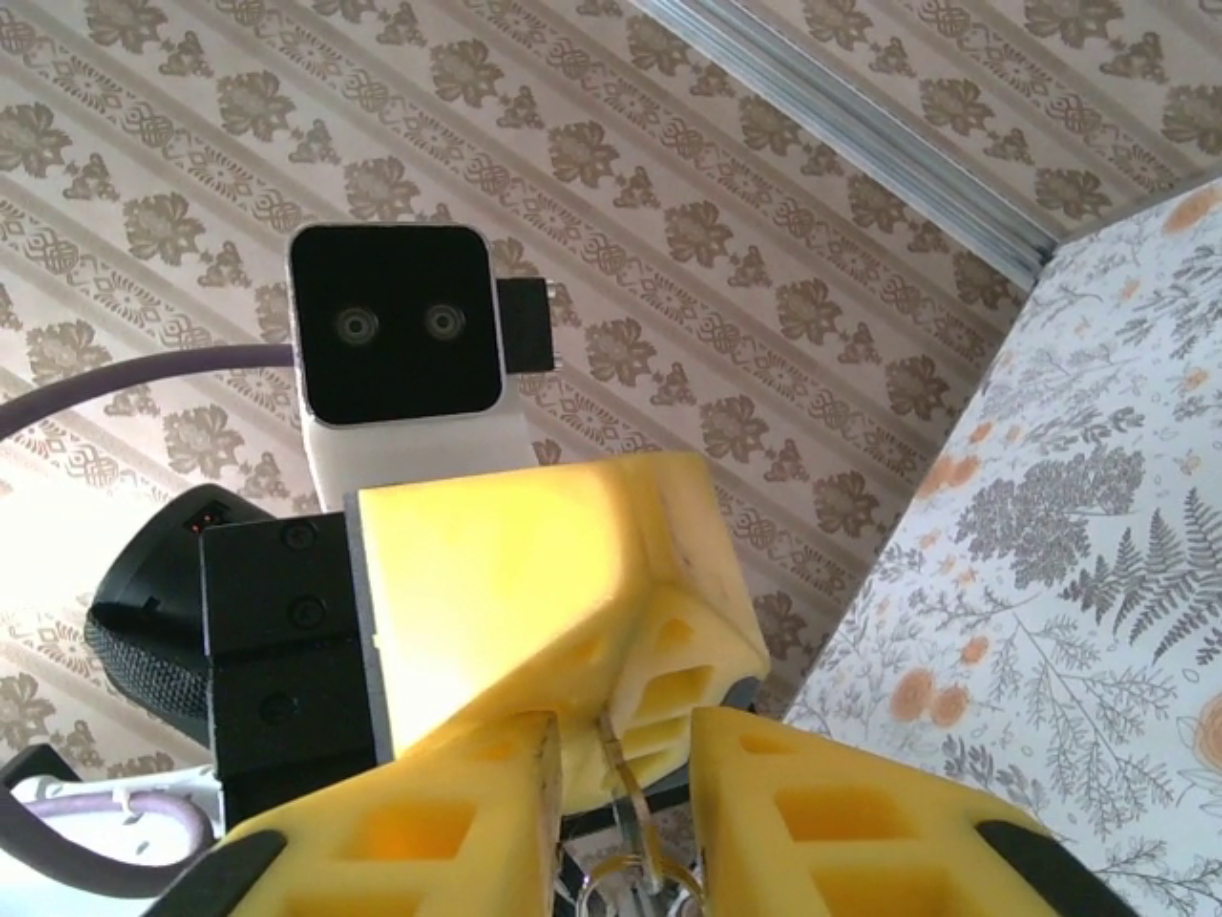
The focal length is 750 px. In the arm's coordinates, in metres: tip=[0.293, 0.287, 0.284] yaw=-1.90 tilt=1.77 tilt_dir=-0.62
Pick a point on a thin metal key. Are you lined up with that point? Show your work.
Thin metal key: pixel (631, 788)
Going straight down, the gripper lands at: (626, 742)
Offset right in the picture ≈ -0.004 m
Offset up in the picture ≈ -0.001 m
Picture right, in the arm's axes = (cos(yaw), sin(yaw)) = (cos(-1.90), sin(-1.90)) = (-0.323, -0.946)
Picture up, in the arm's axes = (-sin(yaw), cos(yaw)) = (0.946, -0.323)
Move = offset right × picture right + offset up × picture up = -0.004 × (-0.323, -0.946) + (-0.001) × (0.946, -0.323) = (0.000, 0.004) m
New position = tip + move = (0.293, 0.287) + (0.000, 0.004) = (0.293, 0.291) m
Length of the move = √(0.000² + 0.004²) = 0.004 m
Lined up (within 0.02 m)? 0.004 < 0.02, so yes
